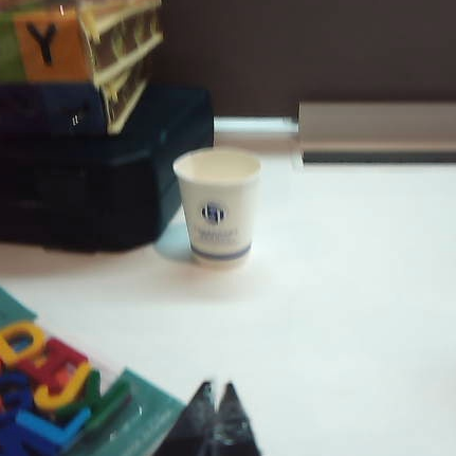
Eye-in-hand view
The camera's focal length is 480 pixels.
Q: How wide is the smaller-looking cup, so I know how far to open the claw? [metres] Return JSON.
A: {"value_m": 0.06}
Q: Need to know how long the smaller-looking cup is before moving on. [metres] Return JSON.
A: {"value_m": 0.10}
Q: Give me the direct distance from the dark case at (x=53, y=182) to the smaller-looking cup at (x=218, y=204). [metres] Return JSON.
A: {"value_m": 0.15}
